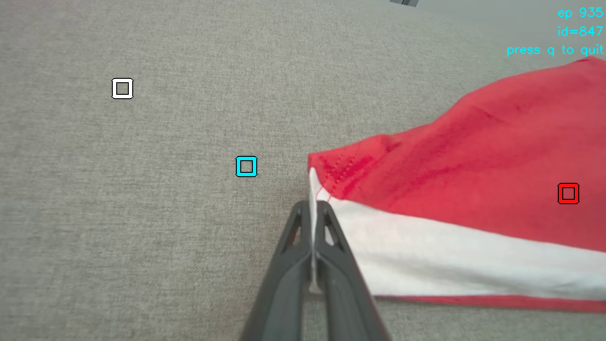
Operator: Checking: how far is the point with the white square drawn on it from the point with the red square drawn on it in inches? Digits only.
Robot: 10
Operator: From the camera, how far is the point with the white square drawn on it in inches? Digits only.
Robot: 6
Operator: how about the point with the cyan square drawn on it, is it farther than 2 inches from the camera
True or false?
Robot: True
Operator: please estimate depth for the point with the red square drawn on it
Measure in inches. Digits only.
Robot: 6
